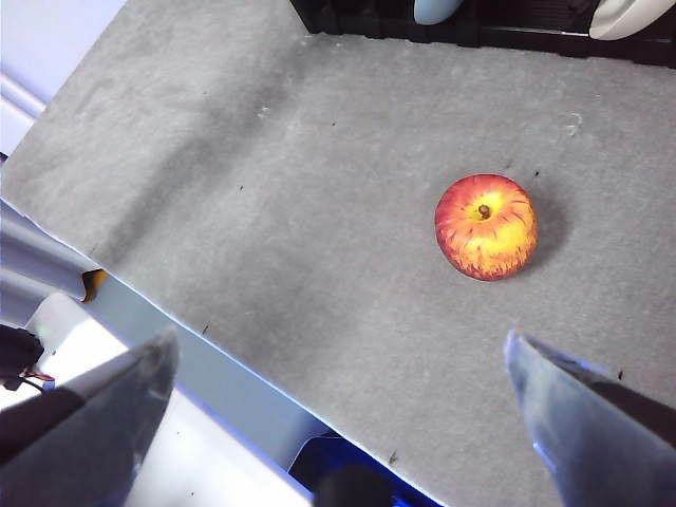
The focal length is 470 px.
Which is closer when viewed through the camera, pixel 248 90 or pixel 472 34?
pixel 472 34

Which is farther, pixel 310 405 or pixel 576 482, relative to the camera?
pixel 310 405

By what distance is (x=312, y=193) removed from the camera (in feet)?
1.557

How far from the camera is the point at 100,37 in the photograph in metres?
0.804

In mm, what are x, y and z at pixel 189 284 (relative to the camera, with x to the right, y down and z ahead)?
(-162, 34, 491)

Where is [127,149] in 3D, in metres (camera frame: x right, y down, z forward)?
(-0.291, -0.136, 0.636)

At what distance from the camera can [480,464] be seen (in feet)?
1.048

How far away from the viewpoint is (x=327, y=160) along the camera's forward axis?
48.5 centimetres

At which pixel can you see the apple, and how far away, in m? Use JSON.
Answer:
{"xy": [487, 225], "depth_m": 0.318}

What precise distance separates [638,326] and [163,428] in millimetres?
389

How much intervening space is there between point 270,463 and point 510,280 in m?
0.238

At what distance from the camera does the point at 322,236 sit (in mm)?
448

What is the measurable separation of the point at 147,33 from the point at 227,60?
21.1cm

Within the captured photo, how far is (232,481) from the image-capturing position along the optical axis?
38.0cm

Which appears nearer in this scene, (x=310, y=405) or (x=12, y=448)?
(x=12, y=448)

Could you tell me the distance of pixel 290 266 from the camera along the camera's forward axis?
448 millimetres

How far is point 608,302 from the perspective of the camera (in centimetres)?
32.8

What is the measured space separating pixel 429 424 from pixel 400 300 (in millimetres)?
97
